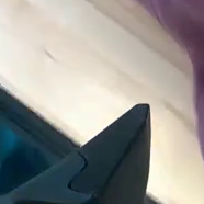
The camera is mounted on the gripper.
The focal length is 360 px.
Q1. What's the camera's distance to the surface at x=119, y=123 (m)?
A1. 0.091 meters

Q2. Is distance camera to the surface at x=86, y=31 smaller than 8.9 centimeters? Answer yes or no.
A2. no

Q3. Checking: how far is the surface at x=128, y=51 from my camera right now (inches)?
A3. 6.7 inches

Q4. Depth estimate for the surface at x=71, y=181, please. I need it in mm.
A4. 65 millimeters

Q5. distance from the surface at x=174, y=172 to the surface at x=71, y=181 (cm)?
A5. 13.1 centimeters

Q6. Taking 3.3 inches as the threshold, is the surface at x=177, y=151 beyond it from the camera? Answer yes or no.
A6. yes

